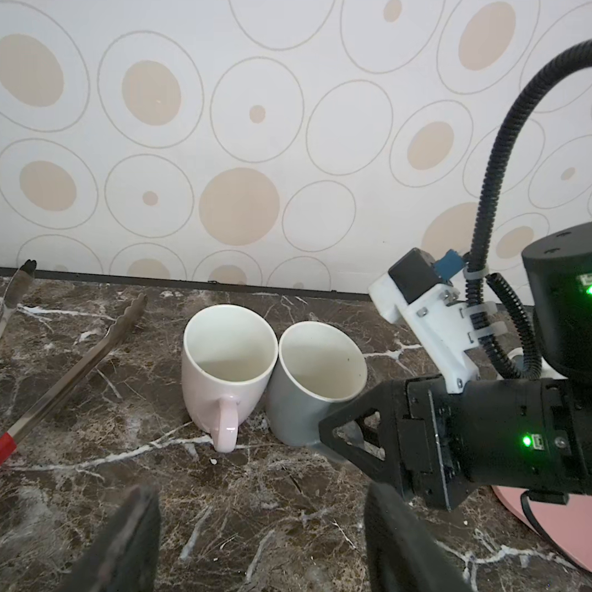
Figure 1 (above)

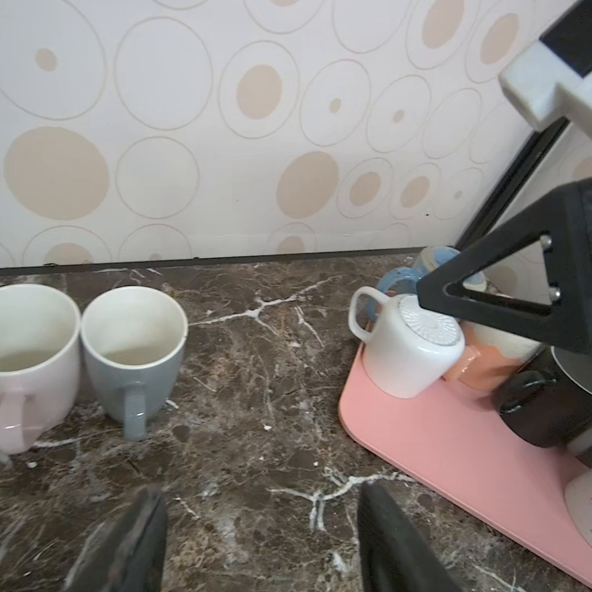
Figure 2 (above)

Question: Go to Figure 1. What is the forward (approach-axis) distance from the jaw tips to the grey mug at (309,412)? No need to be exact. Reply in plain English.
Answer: Something like 18 centimetres.

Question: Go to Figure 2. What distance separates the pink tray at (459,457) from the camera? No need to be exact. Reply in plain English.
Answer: Around 40 centimetres.

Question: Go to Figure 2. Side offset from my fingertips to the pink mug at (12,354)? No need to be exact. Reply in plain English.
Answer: Should be 20 centimetres to the left.

